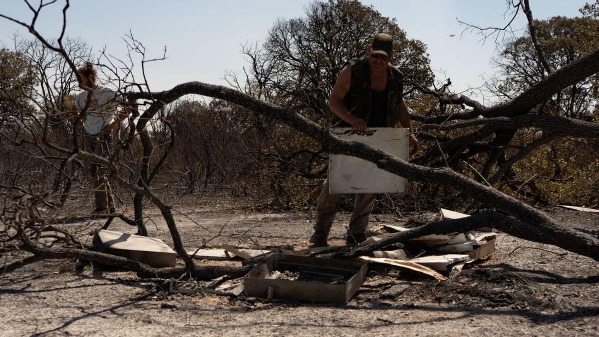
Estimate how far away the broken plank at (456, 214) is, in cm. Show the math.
Opposite edges: (440, 209), (469, 216)
Actual size ~ 26.6 cm
Size in the image = sqrt((469 - 440)**2 + (216 - 209)**2) = 30 px
Focal length ~ 580 px
Distance from the camera = focal length * actual size / size in the image = 580 * 26.6 / 30 = 514.3 cm
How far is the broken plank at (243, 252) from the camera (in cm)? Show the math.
Opposite edges: (222, 245), (270, 252)
Actual size ~ 39.8 cm
Size in the image = sqrt((270 - 222)**2 + (252 - 245)**2) = 49 px
Distance from the camera = focal length * actual size / size in the image = 580 * 39.8 / 49 = 471.1 cm
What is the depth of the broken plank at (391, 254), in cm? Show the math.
Opposite edges: (372, 253), (407, 255)
Actual size ~ 27.7 cm
Size in the image = sqrt((407 - 372)**2 + (255 - 253)**2) = 35 px
Distance from the camera = focal length * actual size / size in the image = 580 * 27.7 / 35 = 459.0 cm
